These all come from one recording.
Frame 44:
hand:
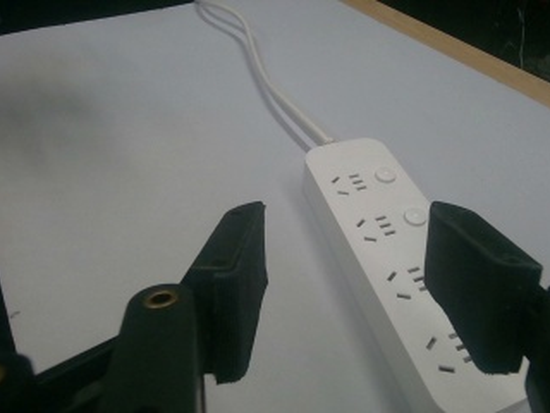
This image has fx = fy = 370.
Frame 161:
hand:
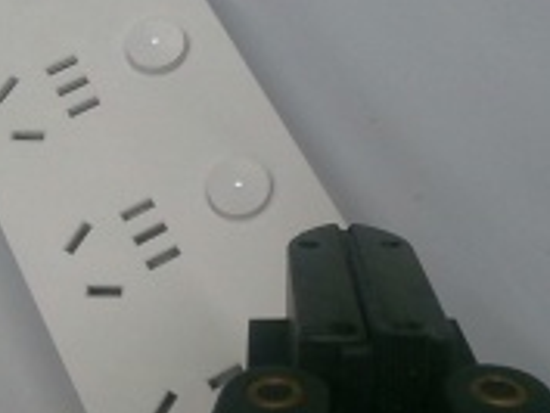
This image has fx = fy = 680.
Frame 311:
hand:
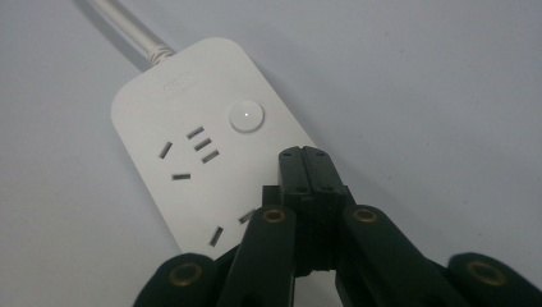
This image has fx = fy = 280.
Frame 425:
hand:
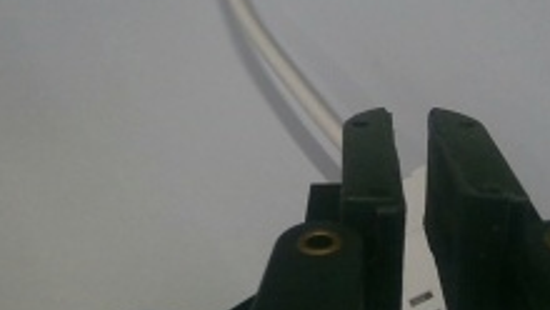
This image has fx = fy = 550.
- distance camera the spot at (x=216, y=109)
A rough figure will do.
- It's 0.26 m away.
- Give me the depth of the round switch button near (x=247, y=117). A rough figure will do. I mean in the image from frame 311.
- That's 0.12 m.
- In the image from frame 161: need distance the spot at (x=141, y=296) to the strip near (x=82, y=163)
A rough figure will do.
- Estimated: 0.03 m.
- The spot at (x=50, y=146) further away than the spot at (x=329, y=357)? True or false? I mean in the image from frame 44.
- true
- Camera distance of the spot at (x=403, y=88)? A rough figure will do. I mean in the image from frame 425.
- Estimated at 0.24 m.
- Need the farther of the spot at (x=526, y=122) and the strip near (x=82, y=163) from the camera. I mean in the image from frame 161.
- The spot at (x=526, y=122) is the more distant one.
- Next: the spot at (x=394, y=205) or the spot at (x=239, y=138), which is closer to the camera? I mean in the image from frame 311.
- Looks like the spot at (x=239, y=138).
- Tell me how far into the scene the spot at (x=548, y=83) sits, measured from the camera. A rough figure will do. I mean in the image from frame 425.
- Estimated at 0.23 m.
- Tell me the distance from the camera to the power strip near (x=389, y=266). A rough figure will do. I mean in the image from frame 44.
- 0.21 m, roughly.
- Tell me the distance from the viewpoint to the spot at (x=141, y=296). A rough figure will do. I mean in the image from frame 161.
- 0.14 m, roughly.
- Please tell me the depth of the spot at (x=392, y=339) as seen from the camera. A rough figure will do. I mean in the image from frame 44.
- Somewhere near 0.19 m.
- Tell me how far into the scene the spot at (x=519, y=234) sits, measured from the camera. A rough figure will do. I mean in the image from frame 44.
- The camera is 0.27 m from the spot at (x=519, y=234).
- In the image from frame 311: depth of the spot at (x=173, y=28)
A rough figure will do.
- 0.17 m or so.
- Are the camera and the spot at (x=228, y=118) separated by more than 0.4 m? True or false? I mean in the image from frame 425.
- false
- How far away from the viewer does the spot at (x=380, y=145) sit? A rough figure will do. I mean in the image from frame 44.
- 0.29 m.
